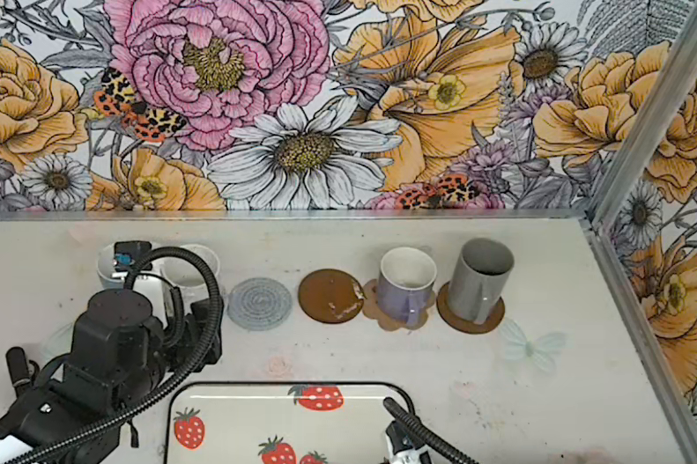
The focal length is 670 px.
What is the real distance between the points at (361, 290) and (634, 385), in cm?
44.0
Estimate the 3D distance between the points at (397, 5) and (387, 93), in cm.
14.8
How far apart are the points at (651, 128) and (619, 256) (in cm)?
24.4
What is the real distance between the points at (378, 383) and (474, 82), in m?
0.51
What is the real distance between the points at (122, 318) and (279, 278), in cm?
61.5
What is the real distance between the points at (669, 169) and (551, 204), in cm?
22.2
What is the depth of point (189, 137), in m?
1.16
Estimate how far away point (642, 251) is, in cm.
117.4
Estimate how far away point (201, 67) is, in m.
1.05
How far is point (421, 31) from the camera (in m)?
1.02
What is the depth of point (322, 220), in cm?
128.0
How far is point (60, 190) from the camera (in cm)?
125.9
